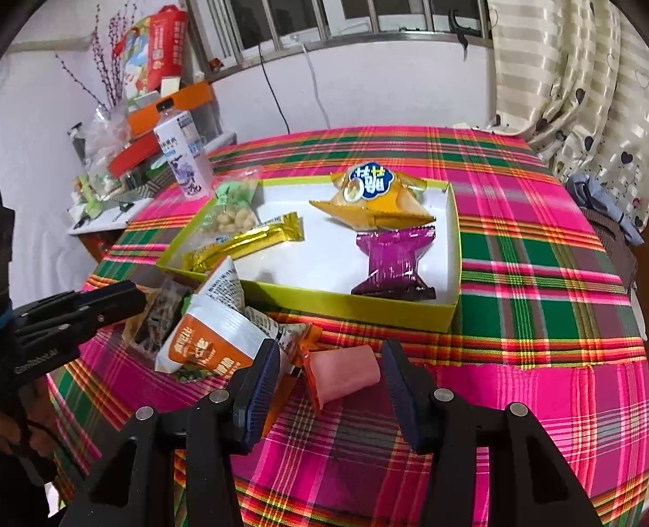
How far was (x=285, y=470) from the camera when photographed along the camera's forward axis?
0.398ft

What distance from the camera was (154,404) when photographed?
0.536 feet

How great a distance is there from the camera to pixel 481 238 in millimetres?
219

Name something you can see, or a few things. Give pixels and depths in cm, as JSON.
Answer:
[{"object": "plaid tablecloth", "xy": [543, 285], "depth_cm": 16.7}, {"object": "shallow yellow-green cardboard box", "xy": [372, 304], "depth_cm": 16.3}, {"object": "gold bar wrapper", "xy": [252, 238], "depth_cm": 25.1}, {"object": "pink sausage stick", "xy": [346, 373], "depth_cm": 13.4}, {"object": "orange-and-white crisp bag", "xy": [210, 341], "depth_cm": 12.1}]

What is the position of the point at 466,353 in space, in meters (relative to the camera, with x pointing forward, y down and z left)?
(0.150, 0.059, -0.095)

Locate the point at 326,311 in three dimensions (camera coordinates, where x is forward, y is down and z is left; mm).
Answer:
(188, 35, -2)

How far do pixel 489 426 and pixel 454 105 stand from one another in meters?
0.73

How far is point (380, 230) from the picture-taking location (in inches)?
8.68

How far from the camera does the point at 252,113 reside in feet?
2.39

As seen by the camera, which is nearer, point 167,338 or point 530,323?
point 530,323

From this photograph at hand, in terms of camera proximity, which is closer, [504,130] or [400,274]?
[400,274]

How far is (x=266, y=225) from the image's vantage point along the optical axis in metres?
0.25

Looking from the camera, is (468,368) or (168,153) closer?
(468,368)

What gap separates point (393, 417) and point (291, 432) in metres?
0.06

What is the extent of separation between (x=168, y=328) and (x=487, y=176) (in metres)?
0.41

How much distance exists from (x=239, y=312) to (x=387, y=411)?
0.349 ft

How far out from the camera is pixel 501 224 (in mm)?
228

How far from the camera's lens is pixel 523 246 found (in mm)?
202
